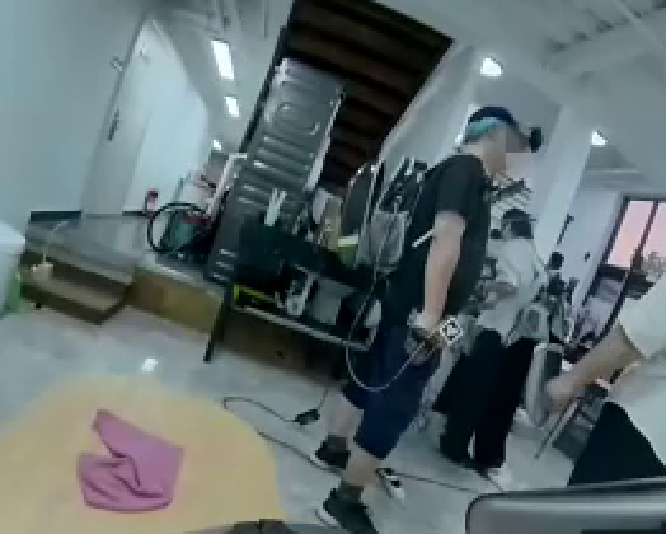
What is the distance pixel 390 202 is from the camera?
140.8 cm

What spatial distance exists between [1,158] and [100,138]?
1.376 metres

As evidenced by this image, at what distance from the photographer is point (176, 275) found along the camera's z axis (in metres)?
2.479

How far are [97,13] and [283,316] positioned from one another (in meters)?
2.597

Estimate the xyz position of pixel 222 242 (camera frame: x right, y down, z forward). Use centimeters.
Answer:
(-76.6, -18.4, 264.3)

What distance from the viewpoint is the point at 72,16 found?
2.022 meters

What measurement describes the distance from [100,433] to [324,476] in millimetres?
1164

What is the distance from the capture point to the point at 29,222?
2294 millimetres

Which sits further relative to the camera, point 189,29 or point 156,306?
point 189,29

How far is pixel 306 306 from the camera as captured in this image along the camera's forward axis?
2767 mm

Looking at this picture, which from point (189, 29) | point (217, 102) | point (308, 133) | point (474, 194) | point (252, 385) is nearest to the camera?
point (474, 194)

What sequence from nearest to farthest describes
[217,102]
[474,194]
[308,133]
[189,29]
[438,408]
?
[474,194] → [438,408] → [308,133] → [189,29] → [217,102]

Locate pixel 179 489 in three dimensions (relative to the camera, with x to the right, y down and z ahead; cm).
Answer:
(-23.5, 35.1, 50.8)

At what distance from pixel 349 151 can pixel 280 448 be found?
336.2cm

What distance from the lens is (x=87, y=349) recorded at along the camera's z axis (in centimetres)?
158.2

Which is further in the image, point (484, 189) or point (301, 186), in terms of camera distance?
point (301, 186)

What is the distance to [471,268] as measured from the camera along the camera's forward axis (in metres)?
1.299

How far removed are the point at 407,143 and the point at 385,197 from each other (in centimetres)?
237.3

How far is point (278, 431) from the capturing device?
1657mm

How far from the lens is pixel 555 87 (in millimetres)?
2747

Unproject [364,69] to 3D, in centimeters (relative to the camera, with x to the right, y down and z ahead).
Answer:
(30.9, -168.7, 326.1)

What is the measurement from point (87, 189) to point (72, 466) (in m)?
3.429
